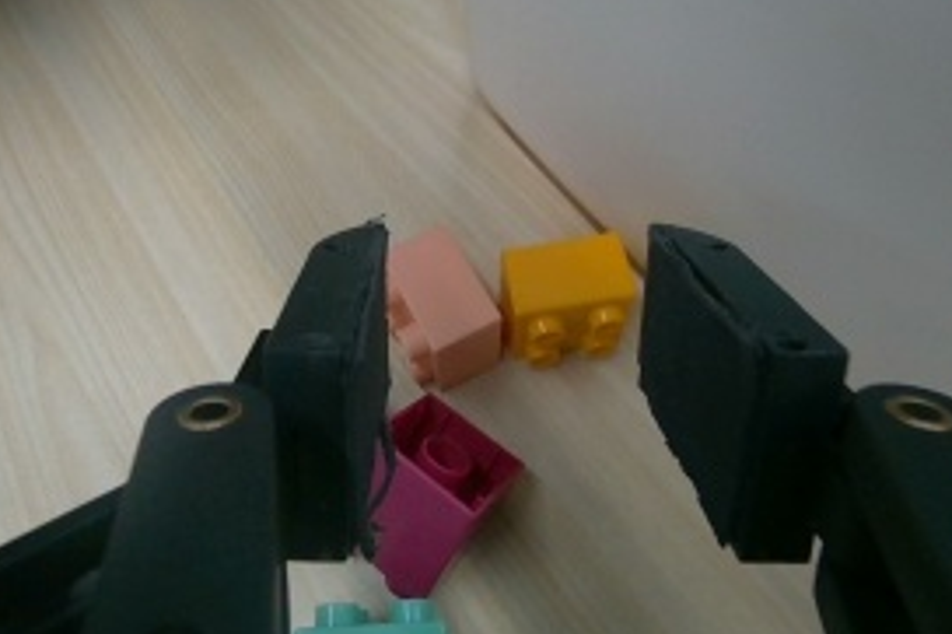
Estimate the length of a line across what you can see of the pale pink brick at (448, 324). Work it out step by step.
True size: about 4.0 cm
Opposite edges: (412, 240), (470, 375)
Size in pixels = sqrt((470 - 412)^2 + (375 - 240)^2) = 147 px
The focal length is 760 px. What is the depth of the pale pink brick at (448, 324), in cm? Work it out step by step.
Distance from the camera = focal length * true size / size in pixels = 760 * 4.0 / 147 = 20.7 cm
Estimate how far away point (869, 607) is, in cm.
6.5
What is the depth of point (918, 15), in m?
0.099
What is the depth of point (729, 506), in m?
0.076
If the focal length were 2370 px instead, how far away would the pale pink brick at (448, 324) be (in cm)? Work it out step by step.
Distance from the camera = focal length * true size / size in pixels = 2370 * 4.0 / 147 = 64.5 cm
